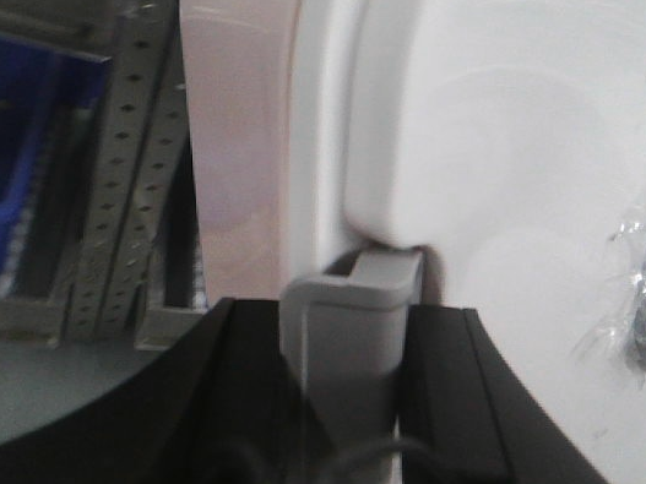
The depth of the surface at 206,458 is 0.08 m.
From the look of it, the grey latch at 351,282 is 0.10 m from the camera.
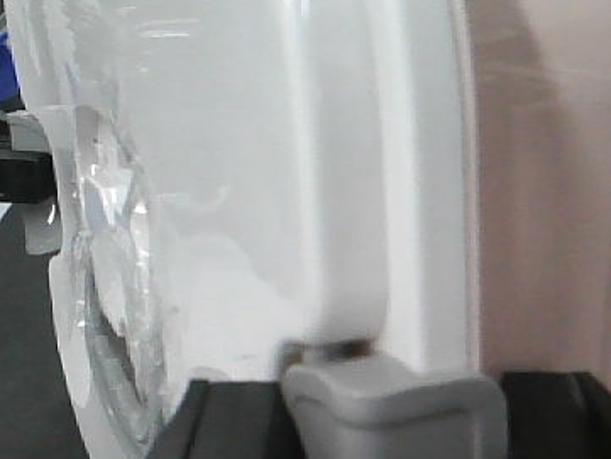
The depth of the surface at 281,366 is 0.11 m.
From the look of it, the surface at 505,217 is 0.10 m from the camera.
